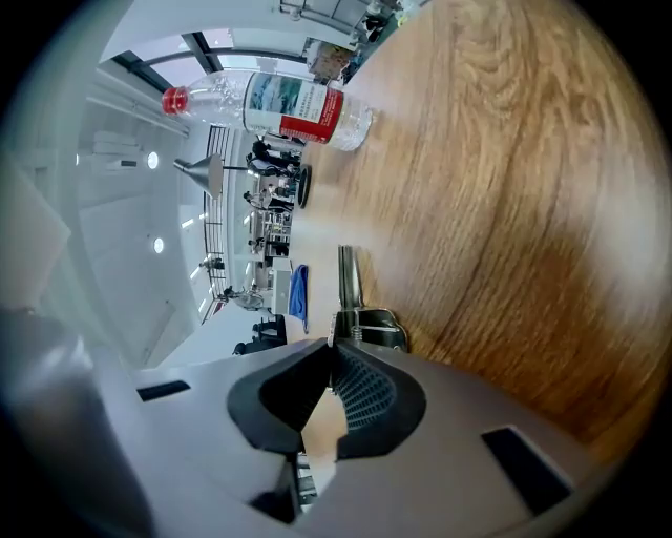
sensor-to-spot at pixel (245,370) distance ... 5.8 centimetres
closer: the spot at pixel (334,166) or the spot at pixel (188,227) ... the spot at pixel (334,166)
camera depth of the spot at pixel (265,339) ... 225.6 centimetres
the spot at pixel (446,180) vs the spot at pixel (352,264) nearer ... the spot at pixel (446,180)
